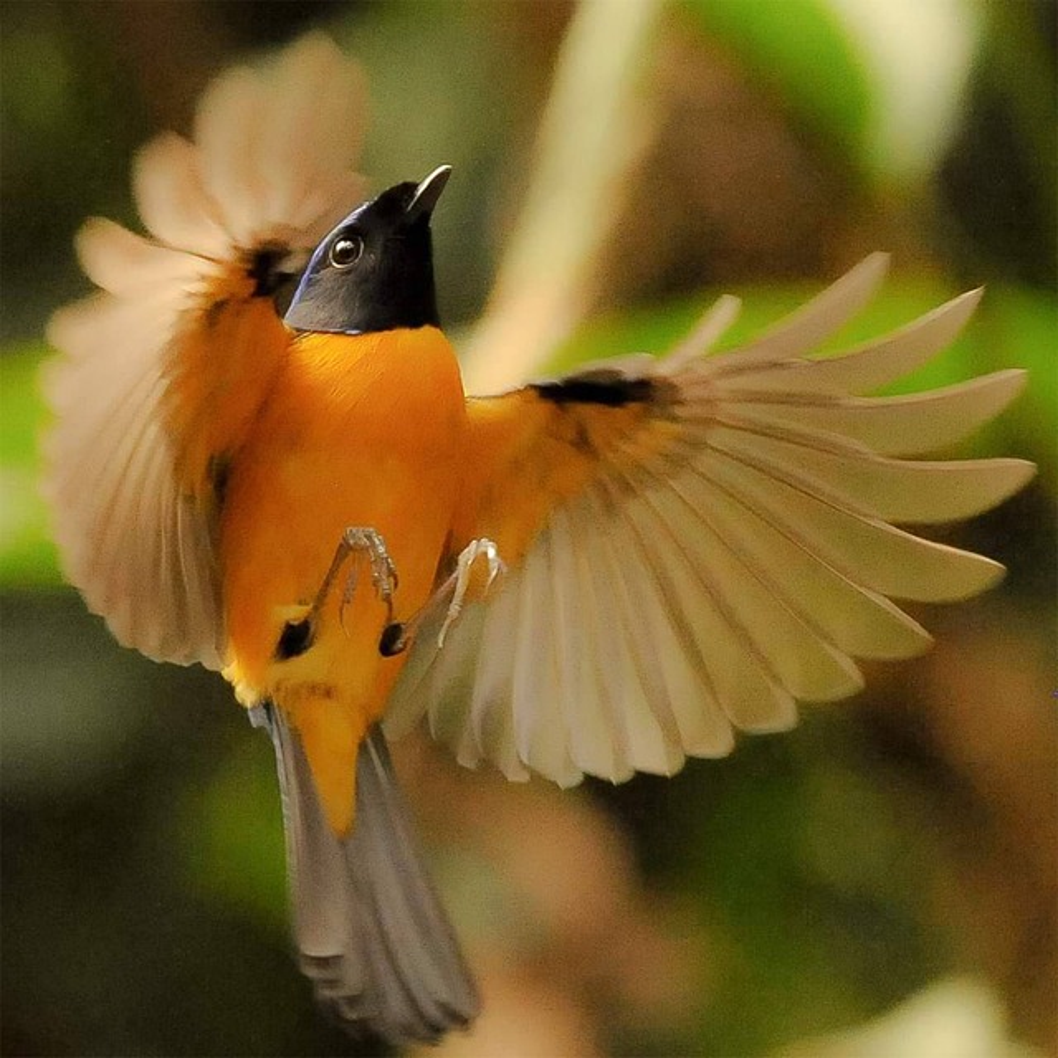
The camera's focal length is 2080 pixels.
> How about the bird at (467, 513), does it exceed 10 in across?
no
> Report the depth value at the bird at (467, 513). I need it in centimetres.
39.1
